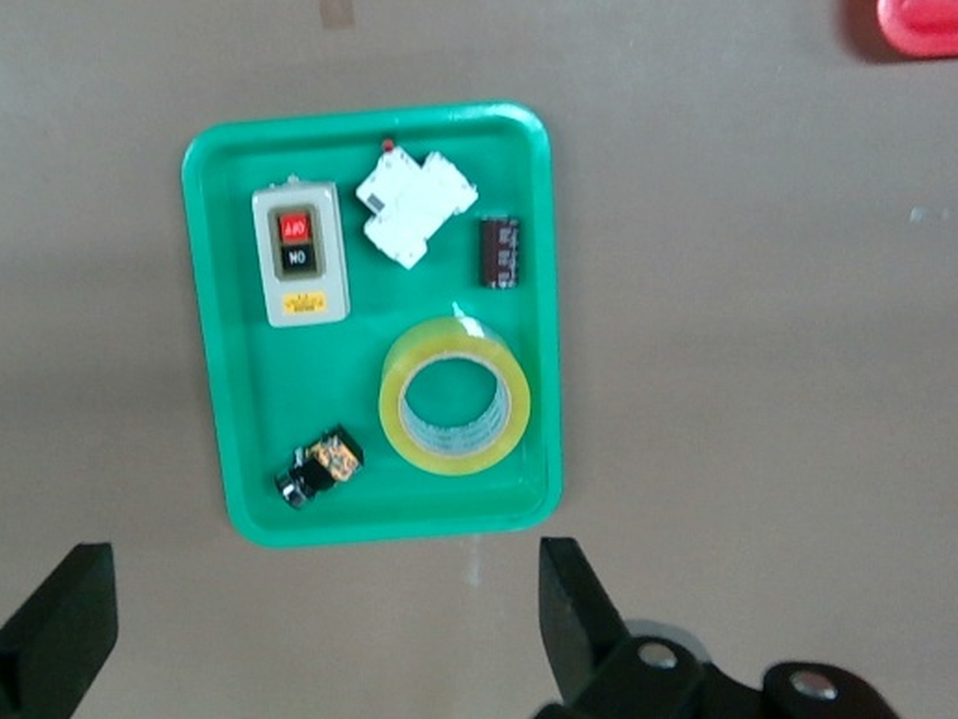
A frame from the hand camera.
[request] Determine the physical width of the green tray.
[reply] About 26.1 cm.
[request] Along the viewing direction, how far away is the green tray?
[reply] About 57.4 cm.
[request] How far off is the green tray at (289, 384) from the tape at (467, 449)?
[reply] About 14.8 cm.
